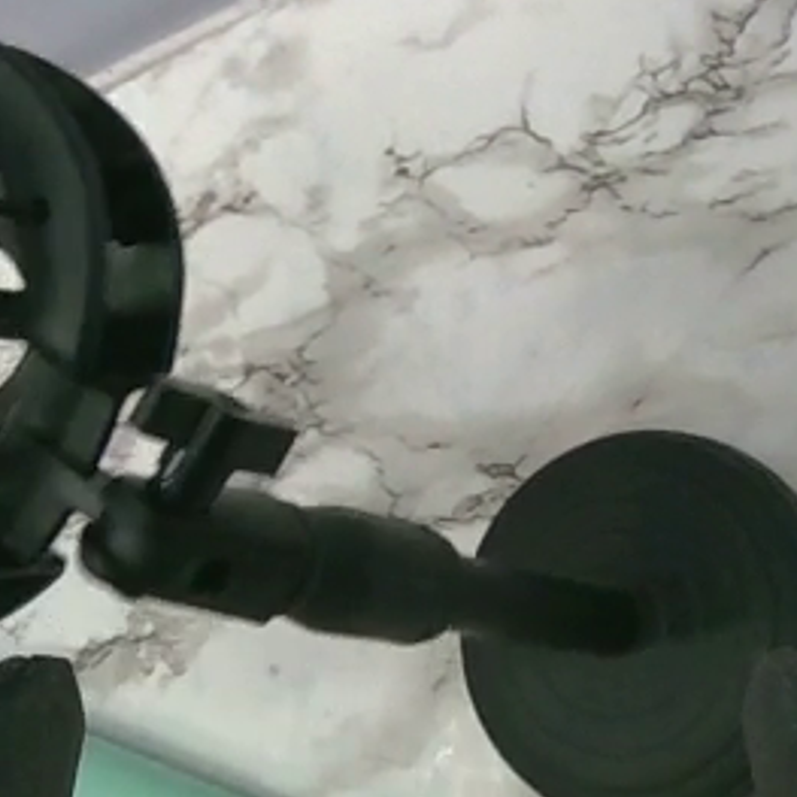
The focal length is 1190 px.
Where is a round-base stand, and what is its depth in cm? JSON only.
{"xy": [677, 519], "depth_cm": 31.7}
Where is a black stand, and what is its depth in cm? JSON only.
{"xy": [637, 577], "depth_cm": 32.0}
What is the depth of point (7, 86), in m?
0.18
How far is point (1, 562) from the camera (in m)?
0.18
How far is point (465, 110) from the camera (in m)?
0.39
